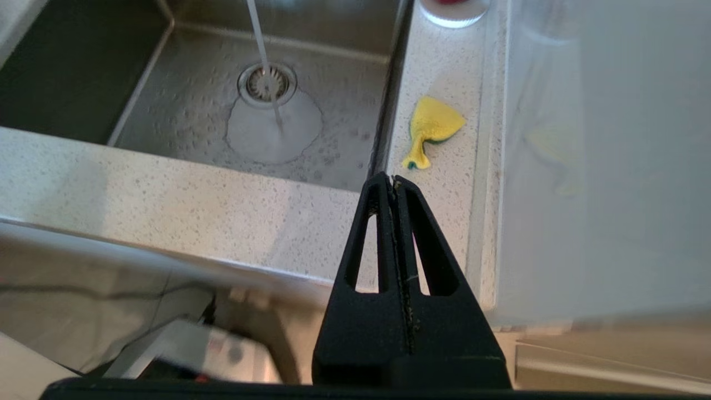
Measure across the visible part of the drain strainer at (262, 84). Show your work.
True span: about 11.4 cm
Endpoints: (238, 86), (296, 83)
Apparent span = sqrt((296 - 238)^2 + (86 - 83)^2) = 58 px
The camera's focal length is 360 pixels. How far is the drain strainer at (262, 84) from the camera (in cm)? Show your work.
Distance = focal length * true span / apparent span = 360 * 11.4 / 58 = 70.8 cm
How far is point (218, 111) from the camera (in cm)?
68.6
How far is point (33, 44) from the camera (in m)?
0.52
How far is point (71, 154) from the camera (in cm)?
41.9
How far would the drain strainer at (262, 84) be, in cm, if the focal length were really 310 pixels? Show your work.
Distance = focal length * true span / apparent span = 310 * 11.4 / 58 = 60.9 cm
